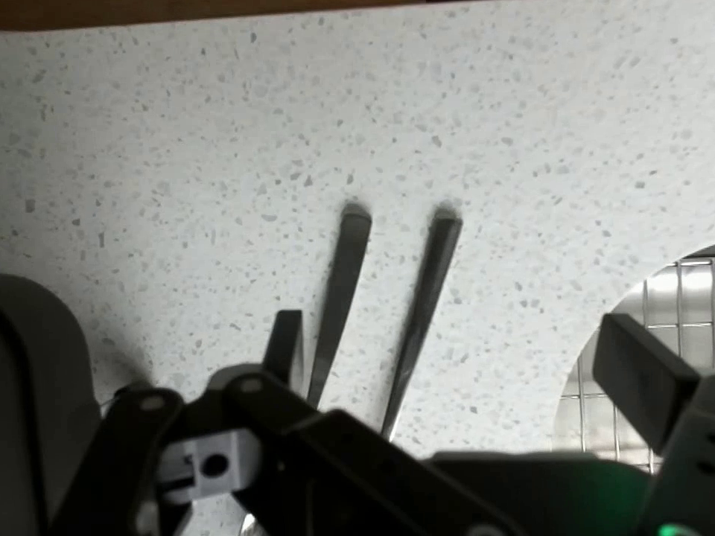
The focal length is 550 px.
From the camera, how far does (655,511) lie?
74mm

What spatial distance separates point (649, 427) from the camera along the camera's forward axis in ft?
0.442

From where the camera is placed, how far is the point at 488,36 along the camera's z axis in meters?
0.222

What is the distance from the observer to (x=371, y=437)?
9.1 cm

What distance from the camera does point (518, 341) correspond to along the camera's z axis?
0.226m

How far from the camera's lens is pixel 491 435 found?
228mm

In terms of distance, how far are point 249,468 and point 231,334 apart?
0.116 m

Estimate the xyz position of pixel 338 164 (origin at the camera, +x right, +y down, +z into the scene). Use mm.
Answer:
(-8, -42, 224)

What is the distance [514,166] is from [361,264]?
7.4 centimetres

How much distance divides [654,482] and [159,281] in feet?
0.641

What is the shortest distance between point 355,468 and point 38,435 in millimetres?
102

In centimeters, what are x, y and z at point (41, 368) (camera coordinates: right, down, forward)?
(-8.6, 2.7, 14.6)

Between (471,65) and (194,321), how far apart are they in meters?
0.155

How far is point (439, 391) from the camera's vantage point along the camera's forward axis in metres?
0.227

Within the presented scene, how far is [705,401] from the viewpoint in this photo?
0.363 feet

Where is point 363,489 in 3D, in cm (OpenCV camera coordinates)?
(0.1, 3.2, 8.0)

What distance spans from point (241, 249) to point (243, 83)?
2.69 inches

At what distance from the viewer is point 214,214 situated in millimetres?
226
